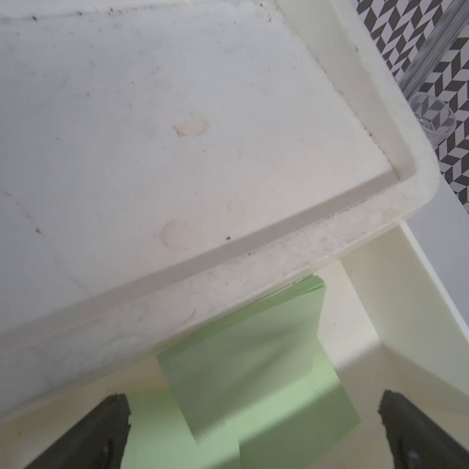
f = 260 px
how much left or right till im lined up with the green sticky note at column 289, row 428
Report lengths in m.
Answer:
0.033 m right to line up with the green sticky note at column 289, row 428.
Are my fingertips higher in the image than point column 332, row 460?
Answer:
Yes.
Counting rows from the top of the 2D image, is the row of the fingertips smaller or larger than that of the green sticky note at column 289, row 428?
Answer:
The row number is smaller for the fingertips.
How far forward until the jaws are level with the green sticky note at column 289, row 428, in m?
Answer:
Approximately 0.039 m.
